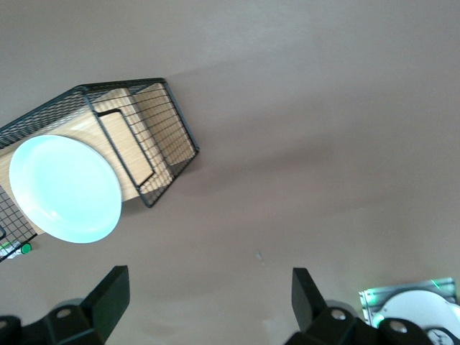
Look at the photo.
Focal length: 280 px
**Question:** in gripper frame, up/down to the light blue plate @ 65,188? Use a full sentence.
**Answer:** From the hand camera's perspective, the light blue plate @ 65,188 is offset from the gripper centerline by 0.2 cm up.

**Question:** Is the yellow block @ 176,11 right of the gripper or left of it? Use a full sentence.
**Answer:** This image doesn't seem to have a yellow block in it.

